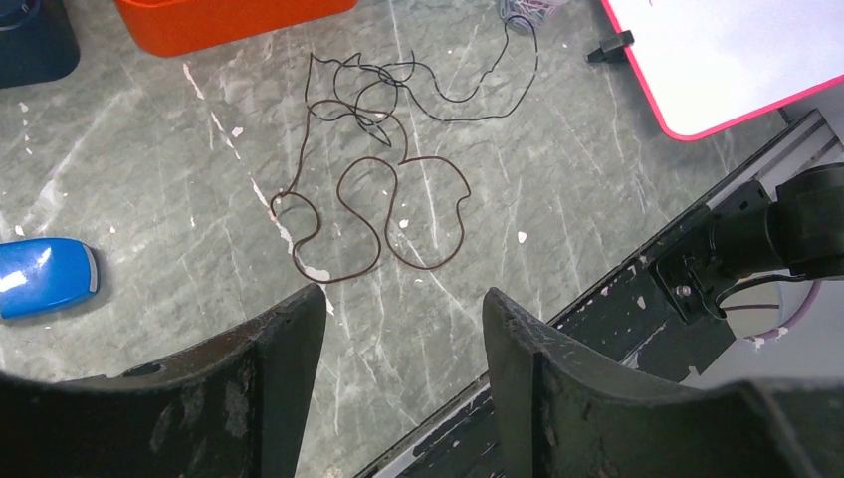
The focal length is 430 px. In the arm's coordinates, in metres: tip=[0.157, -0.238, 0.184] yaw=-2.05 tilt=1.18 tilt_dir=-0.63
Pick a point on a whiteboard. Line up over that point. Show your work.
Whiteboard: at (717, 60)
Spot straight below the gripper: (330, 326)
Gap right in the picture: about 0.322 m
Gap up in the picture: about 0.243 m
Picture right, in the arm's axes = (cos(yaw), sin(yaw)) = (cos(-2.05), sin(-2.05)) = (-0.461, -0.887)
Picture up, in the arm's axes = (-sin(yaw), cos(yaw)) = (0.887, -0.461)
Move = gap right * picture right + gap up * picture up = 0.322 * (-0.461, -0.887) + 0.243 * (0.887, -0.461) = (0.067, -0.398) m
Goal = tip + move = (0.157, -0.238) + (0.067, -0.398) = (0.224, -0.636) m
Distance to move = sqrt(0.067^2 + (-0.398)^2) = 0.404 m
Lined up before moving (within 0.02 m)? 0.404 >= 0.02, so no
